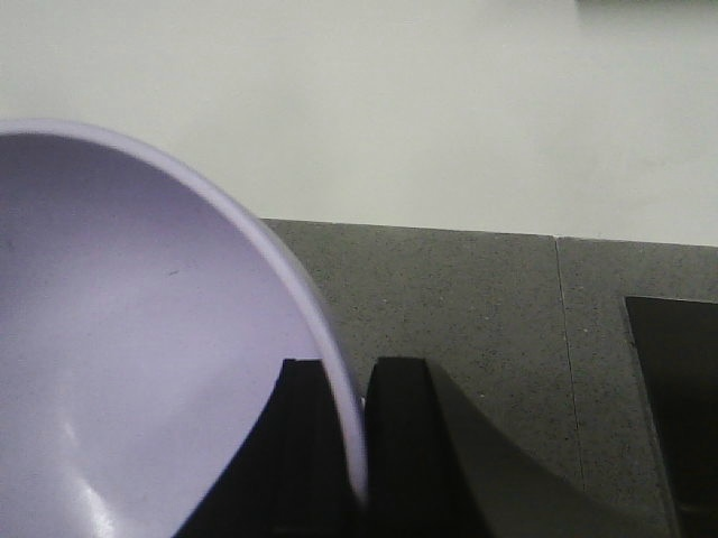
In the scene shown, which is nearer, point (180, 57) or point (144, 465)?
point (144, 465)

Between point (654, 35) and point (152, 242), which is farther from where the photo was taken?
point (654, 35)

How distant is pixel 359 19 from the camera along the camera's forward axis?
574 millimetres

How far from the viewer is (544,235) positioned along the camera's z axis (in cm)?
67.3

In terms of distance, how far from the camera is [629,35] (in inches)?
20.83

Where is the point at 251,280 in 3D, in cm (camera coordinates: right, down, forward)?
(-2.8, 0.8, 14.7)

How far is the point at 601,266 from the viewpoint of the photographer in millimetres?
620

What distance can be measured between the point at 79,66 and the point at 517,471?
2.451 feet

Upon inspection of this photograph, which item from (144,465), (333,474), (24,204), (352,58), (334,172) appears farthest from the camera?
(334,172)

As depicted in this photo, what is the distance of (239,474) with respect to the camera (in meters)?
0.079

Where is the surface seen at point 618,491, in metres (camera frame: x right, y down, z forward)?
(0.193, 0.178, 0.413)

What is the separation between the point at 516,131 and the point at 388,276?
0.697 ft

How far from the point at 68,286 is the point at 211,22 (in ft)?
1.731

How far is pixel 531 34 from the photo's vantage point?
547 mm

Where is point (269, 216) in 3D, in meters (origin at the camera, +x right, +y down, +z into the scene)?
(-0.119, -0.047, 0.752)

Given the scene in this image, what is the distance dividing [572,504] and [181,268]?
117 millimetres

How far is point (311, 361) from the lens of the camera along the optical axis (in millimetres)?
113

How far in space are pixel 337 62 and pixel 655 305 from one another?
415mm

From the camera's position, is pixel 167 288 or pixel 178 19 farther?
pixel 178 19

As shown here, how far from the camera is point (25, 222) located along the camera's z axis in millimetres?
144

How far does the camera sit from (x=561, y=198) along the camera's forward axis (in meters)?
0.642

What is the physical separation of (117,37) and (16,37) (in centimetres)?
13.8

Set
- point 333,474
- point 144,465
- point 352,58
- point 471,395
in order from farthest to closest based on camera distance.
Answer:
point 352,58 → point 471,395 → point 144,465 → point 333,474
